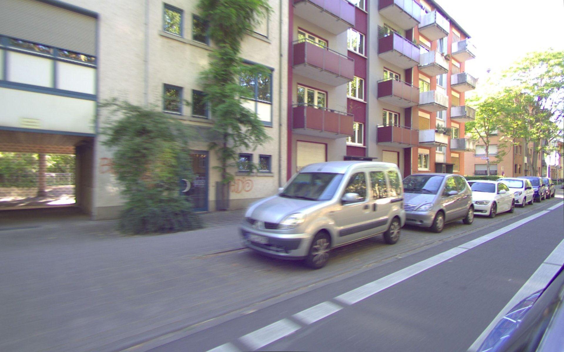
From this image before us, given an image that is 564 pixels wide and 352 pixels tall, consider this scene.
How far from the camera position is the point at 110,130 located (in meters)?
7.29

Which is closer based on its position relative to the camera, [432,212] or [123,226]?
[123,226]

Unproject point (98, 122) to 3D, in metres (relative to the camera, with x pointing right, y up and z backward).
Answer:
(-5.21, 1.41, -8.44)

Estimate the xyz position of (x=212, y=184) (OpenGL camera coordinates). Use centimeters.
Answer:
(-246, -42, -1087)

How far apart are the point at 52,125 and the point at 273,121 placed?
7653mm

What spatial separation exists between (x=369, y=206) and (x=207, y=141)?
689 centimetres

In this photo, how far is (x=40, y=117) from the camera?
302 inches

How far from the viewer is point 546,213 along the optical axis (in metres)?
12.0

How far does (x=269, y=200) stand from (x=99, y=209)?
594 cm

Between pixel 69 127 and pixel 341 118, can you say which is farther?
pixel 341 118

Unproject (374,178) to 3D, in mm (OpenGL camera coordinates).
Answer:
(1947, -120, -5884)

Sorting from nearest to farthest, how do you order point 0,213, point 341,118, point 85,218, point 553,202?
1. point 85,218
2. point 0,213
3. point 341,118
4. point 553,202

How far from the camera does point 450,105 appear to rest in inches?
1008

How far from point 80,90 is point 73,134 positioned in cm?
120

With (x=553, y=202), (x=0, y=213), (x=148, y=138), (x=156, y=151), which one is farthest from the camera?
(x=553, y=202)

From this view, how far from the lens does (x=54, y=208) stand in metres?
11.2

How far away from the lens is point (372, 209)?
225 inches

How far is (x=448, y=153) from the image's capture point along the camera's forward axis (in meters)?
25.4

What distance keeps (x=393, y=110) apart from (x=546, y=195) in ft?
37.3

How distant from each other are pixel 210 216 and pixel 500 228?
28.7 feet

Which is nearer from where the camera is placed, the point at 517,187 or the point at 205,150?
the point at 205,150

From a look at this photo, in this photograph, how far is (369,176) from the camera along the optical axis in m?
5.73

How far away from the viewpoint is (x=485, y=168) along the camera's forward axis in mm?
44683
